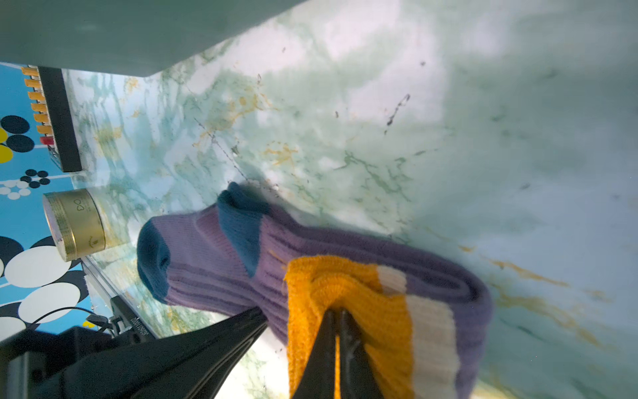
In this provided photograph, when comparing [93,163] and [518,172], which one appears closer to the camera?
[518,172]

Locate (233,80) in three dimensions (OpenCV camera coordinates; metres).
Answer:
(-0.058, -0.060, 0.125)

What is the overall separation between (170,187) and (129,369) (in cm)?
13.1

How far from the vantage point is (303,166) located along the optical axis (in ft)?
0.361

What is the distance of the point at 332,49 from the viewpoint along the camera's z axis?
0.297 ft

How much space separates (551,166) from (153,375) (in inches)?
6.79

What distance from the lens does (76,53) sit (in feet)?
0.365

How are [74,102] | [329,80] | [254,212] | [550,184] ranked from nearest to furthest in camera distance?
1. [550,184]
2. [329,80]
3. [254,212]
4. [74,102]

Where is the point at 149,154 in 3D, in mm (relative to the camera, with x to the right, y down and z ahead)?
(-169, -34, 200)

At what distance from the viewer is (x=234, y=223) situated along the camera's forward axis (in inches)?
4.80

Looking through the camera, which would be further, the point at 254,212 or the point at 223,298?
the point at 223,298

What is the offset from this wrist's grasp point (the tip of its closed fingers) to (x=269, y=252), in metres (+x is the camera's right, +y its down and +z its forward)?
(-0.033, -0.022, 0.021)

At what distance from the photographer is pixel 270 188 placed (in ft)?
0.412

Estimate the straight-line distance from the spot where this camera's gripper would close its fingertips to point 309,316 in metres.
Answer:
0.011

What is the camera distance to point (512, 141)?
67 mm

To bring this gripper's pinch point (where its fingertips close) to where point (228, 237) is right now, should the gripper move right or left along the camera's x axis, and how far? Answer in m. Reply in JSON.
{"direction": "left", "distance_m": 0.061}

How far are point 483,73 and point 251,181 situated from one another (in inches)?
4.67

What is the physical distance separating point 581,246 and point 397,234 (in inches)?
2.08

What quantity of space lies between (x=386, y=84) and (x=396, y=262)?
0.064m

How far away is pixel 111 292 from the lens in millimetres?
390

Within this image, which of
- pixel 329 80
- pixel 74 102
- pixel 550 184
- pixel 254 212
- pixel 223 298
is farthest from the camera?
pixel 74 102

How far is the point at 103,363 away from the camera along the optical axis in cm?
9.9

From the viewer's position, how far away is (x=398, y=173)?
8.6 cm

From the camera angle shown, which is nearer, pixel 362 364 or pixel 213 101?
pixel 362 364

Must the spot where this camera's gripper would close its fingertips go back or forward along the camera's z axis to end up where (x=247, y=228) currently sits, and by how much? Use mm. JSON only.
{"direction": "forward", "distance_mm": 25}

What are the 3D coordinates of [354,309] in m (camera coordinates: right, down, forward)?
(0.007, 0.040, 0.082)

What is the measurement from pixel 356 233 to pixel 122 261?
1.272 feet
